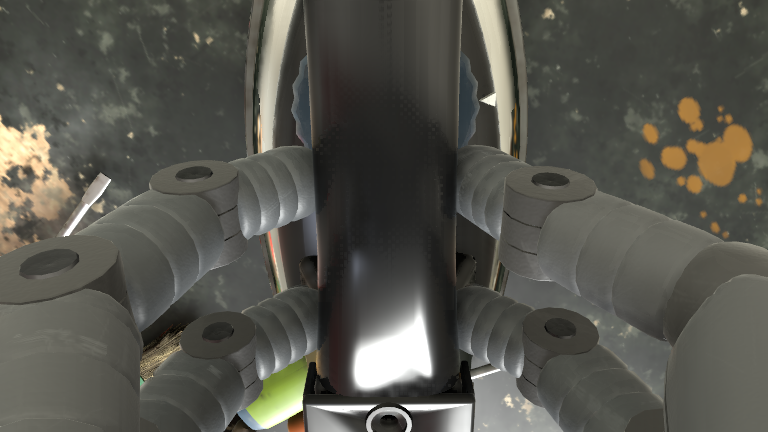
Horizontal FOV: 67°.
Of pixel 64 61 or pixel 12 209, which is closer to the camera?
pixel 64 61

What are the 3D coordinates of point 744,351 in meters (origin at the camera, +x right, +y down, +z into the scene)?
(0.038, 0.014, 0.061)

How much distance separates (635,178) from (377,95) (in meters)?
0.206

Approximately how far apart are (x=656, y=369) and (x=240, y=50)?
0.269 metres

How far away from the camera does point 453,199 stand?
4.56 inches

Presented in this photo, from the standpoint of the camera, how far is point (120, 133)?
26.4 centimetres

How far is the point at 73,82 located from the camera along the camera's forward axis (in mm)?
255

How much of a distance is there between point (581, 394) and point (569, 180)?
0.134ft

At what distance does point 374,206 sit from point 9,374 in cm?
6.7

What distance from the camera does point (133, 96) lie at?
257mm

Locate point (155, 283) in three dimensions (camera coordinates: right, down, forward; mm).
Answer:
(-34, 10, 87)

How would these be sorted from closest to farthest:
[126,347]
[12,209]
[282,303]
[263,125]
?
1. [126,347]
2. [282,303]
3. [263,125]
4. [12,209]

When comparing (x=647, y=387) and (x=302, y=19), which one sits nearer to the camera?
(x=647, y=387)

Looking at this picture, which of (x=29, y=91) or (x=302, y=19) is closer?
(x=302, y=19)

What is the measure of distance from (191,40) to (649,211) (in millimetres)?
214

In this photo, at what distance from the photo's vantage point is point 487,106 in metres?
0.174

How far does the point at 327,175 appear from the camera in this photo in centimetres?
11.1

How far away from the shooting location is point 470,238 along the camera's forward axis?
0.616ft

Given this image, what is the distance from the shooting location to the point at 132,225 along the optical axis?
0.090 meters

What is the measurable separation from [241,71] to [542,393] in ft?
0.633

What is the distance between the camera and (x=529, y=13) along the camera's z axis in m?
0.244

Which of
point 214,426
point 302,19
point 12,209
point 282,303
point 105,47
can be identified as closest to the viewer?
point 214,426

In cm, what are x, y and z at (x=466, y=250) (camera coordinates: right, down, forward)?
(2.7, 1.1, 18.9)
